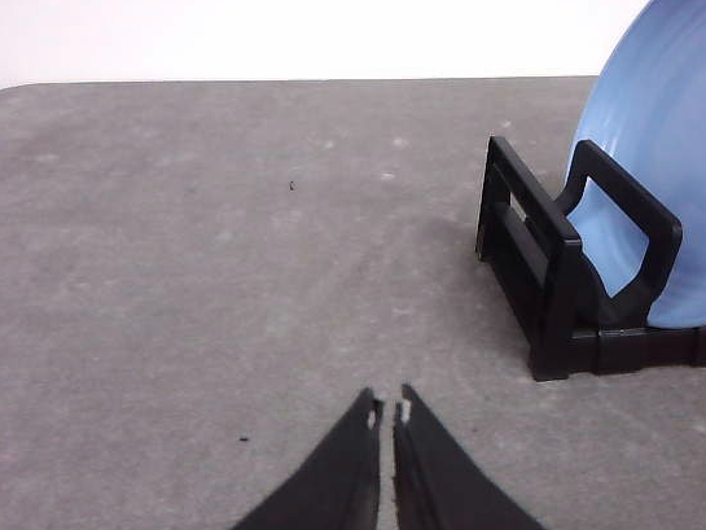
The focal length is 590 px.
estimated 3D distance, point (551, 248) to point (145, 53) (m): 0.582
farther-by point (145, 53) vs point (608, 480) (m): 0.446
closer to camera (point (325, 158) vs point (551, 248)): point (551, 248)
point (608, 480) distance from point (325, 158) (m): 0.352
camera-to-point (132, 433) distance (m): 0.265
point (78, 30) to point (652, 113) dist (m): 0.602
